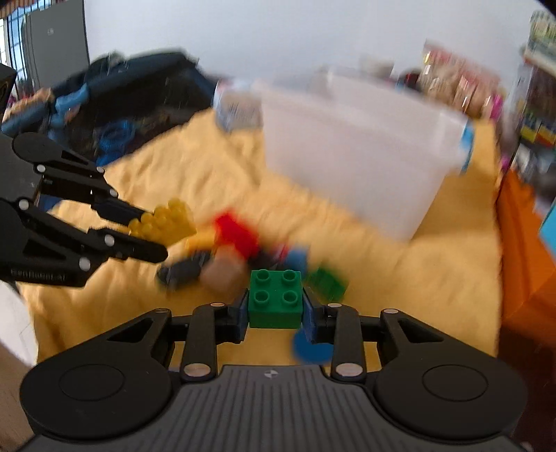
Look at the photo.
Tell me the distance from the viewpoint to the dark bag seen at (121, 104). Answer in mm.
814
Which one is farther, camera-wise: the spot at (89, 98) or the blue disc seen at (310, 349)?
spot at (89, 98)
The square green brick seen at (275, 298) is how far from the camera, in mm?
128
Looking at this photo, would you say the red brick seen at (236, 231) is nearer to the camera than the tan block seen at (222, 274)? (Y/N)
N
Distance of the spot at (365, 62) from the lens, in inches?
21.5
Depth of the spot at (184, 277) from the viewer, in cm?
24.0
